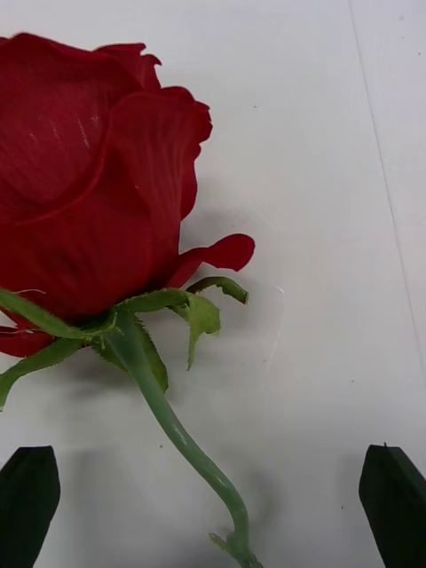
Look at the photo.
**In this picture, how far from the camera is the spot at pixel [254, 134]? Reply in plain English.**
The camera's distance to the spot at pixel [254, 134] comes out to 14.8 cm.

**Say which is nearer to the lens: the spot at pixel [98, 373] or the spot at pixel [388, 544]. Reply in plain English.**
Between the spot at pixel [98, 373] and the spot at pixel [388, 544], the one closer to the camera is the spot at pixel [388, 544].

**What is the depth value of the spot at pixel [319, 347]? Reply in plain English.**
The spot at pixel [319, 347] has a depth from the camera of 13.9 cm.

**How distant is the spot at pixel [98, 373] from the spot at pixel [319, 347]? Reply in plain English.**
The segment joining the spot at pixel [319, 347] and the spot at pixel [98, 373] has a length of 8.5 cm.

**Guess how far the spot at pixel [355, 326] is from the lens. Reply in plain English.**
The spot at pixel [355, 326] lies at roughly 14.2 cm from the camera.

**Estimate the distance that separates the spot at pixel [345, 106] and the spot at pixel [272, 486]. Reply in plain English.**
The vector from the spot at pixel [345, 106] to the spot at pixel [272, 486] has a length of 16.4 cm.

